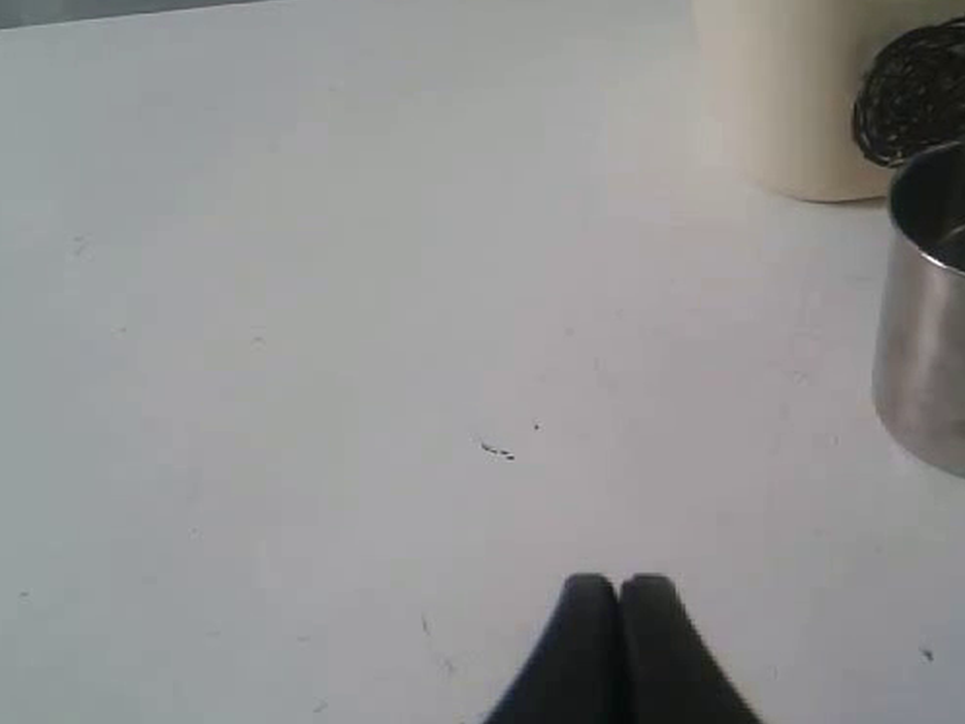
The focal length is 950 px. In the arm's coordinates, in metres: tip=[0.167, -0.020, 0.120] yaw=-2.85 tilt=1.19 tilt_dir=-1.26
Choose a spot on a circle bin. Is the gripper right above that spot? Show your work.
Circle bin: pixel (870, 74)
Spot straight below the gripper: below the image
Offset right in the image ~ 0.100 m
Offset up in the image ~ 0.292 m
Image right, in the arm's axes = (cos(yaw), sin(yaw)) = (cos(-2.85), sin(-2.85)) = (-0.958, -0.287)
Image up, in the arm's axes = (-sin(yaw), cos(yaw)) = (0.287, -0.958)
Move = offset right * image right + offset up * image up = 0.100 * (-0.958, -0.287) + 0.292 * (0.287, -0.958) = (-0.012, -0.308) m
Goal = tip + move = (0.167, -0.020) + (-0.012, -0.308) = (0.155, -0.328) m
Length of the move = sqrt((-0.012)**2 + (-0.308)**2) = 0.308 m
Lined up (within 0.02 m)? 0.308 >= 0.02, so no
